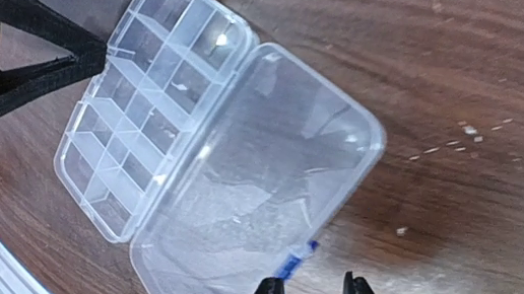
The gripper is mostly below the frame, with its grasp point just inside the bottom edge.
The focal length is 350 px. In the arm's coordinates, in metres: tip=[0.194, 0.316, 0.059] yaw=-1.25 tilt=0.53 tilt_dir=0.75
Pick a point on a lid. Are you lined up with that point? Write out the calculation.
Lid: at (269, 146)
Going straight down, the gripper lands at: (340, 243)
Gap right in the image ≈ -0.029 m
Gap up in the image ≈ 0.041 m
Image right, in the arm's axes = (cos(yaw), sin(yaw)) = (cos(-1.25), sin(-1.25)) = (0.315, -0.949)
Image up, in the arm's axes = (-sin(yaw), cos(yaw)) = (0.949, 0.315)
Move = gap right × image right + gap up × image up = -0.029 × (0.315, -0.949) + 0.041 × (0.949, 0.315) = (0.030, 0.040) m
Target = tip + move = (0.194, 0.316) + (0.030, 0.040) = (0.224, 0.356) m
Length of the move = √(0.030² + 0.040²) = 0.050 m
Lined up (within 0.02 m)? 0.050 ≥ 0.02, so no
